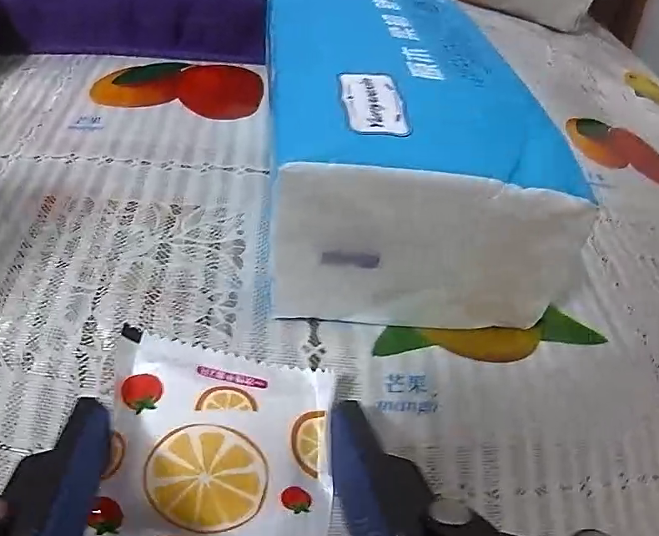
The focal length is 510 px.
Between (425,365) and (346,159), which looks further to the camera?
(425,365)

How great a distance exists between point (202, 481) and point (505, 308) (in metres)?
0.099

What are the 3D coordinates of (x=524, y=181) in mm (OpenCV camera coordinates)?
(49, -21, 120)

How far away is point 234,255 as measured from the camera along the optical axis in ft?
0.532

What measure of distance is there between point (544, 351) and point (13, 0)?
306mm

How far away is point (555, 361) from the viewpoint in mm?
154

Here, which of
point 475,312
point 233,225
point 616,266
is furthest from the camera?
point 616,266

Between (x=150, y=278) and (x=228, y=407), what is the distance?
5.0cm

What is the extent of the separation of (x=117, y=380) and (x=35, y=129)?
13.8cm

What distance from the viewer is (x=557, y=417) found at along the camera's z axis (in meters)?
0.140

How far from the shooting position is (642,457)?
0.439ft

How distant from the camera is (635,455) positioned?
0.134 metres

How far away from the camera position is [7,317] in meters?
0.129

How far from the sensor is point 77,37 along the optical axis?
239 millimetres

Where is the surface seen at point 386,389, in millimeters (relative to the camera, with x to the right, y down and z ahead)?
(16, 33, 137)

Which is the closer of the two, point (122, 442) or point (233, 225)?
point (122, 442)

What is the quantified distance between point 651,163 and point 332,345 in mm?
248

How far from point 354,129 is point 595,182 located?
0.173m

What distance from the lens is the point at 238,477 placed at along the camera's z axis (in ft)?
0.373

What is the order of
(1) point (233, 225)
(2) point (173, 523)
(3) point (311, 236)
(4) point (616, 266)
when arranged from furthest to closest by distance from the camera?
(4) point (616, 266)
(1) point (233, 225)
(3) point (311, 236)
(2) point (173, 523)

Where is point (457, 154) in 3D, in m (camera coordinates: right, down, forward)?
(0.031, -0.027, 0.119)

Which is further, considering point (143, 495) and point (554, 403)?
point (554, 403)

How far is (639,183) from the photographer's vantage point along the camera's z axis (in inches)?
9.63
